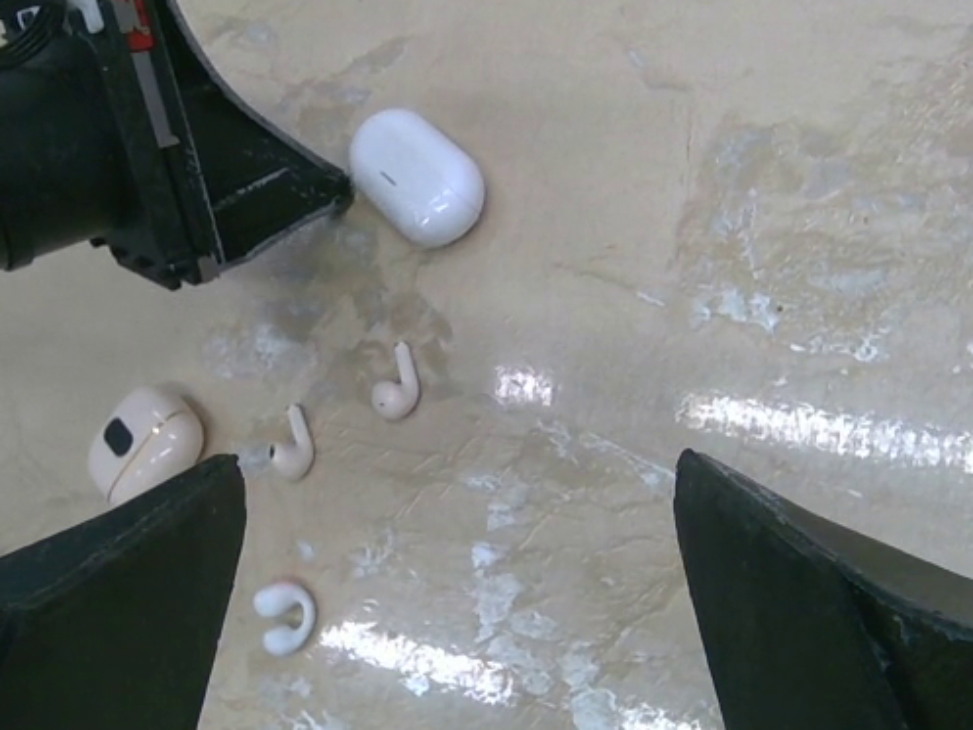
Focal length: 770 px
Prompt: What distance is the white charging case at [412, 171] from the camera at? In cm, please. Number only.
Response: 30.1

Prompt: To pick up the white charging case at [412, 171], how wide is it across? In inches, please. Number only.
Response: 1.5

